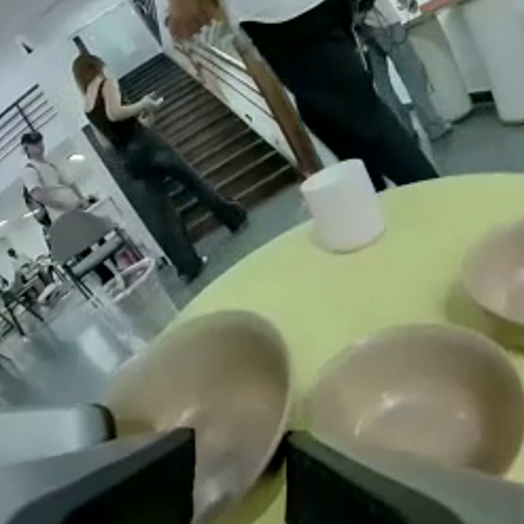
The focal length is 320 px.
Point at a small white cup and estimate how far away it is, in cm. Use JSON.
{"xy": [340, 206], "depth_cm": 34.8}
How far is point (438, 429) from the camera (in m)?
0.154
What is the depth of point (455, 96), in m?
1.733
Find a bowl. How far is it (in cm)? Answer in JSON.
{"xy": [204, 402], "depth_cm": 15.0}
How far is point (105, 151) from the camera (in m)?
2.169
